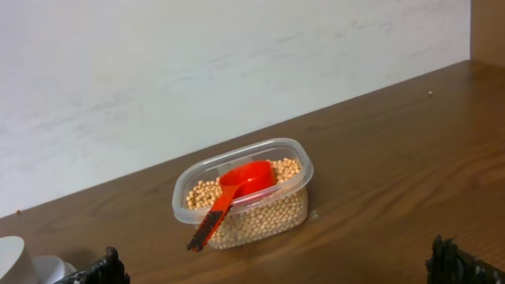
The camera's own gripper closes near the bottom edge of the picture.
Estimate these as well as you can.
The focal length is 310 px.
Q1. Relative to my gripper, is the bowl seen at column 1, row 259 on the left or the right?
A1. Left

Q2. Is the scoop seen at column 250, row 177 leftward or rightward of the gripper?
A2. Left

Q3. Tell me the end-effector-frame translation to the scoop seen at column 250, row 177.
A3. Left 23 millimeters, then down 79 millimeters, then forward 232 millimeters

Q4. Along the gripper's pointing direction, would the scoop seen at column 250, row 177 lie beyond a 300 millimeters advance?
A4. No

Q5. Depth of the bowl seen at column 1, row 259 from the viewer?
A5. Approximately 342 millimeters

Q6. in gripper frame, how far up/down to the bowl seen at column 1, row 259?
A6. Down 165 millimeters

